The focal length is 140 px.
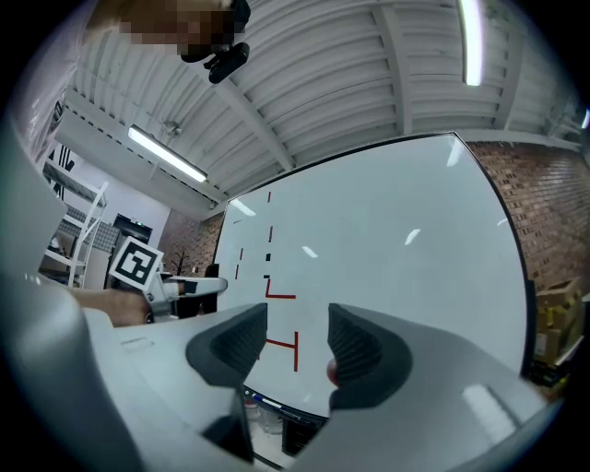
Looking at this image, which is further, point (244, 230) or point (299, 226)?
point (244, 230)

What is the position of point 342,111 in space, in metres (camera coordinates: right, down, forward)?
(0.523, -1.383, 1.211)

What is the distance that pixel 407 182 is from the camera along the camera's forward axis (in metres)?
0.34

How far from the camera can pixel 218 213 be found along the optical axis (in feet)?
7.94

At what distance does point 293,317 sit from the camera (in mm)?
370

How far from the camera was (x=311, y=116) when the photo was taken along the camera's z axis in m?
1.31

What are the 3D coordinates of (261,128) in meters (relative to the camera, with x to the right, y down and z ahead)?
(-0.377, -1.168, 1.293)

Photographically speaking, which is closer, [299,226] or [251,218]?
[299,226]

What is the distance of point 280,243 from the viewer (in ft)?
1.62

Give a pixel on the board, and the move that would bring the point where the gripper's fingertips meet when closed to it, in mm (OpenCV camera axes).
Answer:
(387, 250), offset (241, -13, 210)

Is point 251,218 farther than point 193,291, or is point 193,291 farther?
point 251,218

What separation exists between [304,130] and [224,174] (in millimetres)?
1488

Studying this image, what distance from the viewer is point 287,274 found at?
17.10 inches

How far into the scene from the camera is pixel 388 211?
34.6 centimetres

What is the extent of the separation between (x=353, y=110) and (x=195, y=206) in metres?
3.03

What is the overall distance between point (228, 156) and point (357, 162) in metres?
2.02

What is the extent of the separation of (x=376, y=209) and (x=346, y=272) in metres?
0.20

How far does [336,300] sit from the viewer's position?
33.3cm
